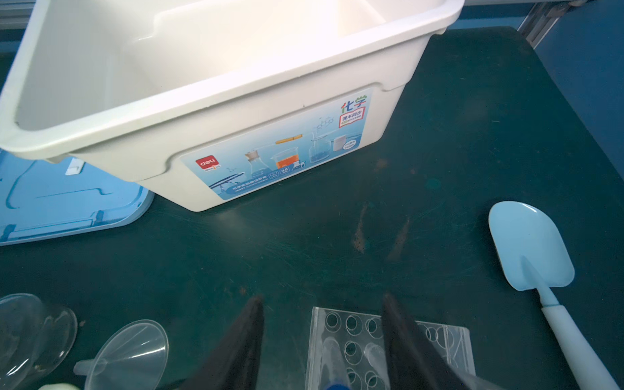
Prompt: Give an estimate of the distance between pixel column 382, row 44 and pixel column 425, row 274. I need it in m. Digits only.
Response: 0.217

Prompt: Identify whichever of pixel column 425, row 274 and pixel column 198, row 106 lies farther from the camera.
Response: pixel column 425, row 274

Prompt: How much distance separates the camera from pixel column 455, row 266, in m? Digits only.
Response: 0.250

Prompt: Please tell me the depth of pixel column 186, row 197 as seen from the camera. I need it in m. Digits only.
Response: 0.242

Prompt: distance camera pixel column 382, row 44
I need it in m. Digits only.
Response: 0.150

Prompt: Estimate depth: pixel column 353, row 298. I need it in m. Digits only.
Response: 0.245

Prompt: From this vantage point, how far off is pixel column 64, row 70, in m? Digits only.
Response: 0.178

